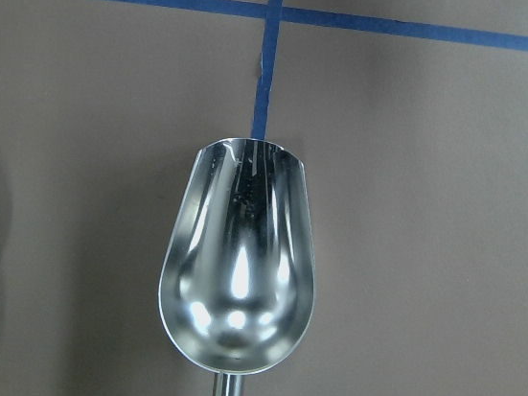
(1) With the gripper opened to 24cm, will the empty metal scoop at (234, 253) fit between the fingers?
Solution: yes
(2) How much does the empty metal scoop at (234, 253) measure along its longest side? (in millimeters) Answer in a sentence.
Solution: At full length, the empty metal scoop at (234, 253) measures close to 149mm.
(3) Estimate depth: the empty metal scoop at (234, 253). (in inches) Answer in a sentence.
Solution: The estimated depth of the empty metal scoop at (234, 253) from the camera is 11.2in.
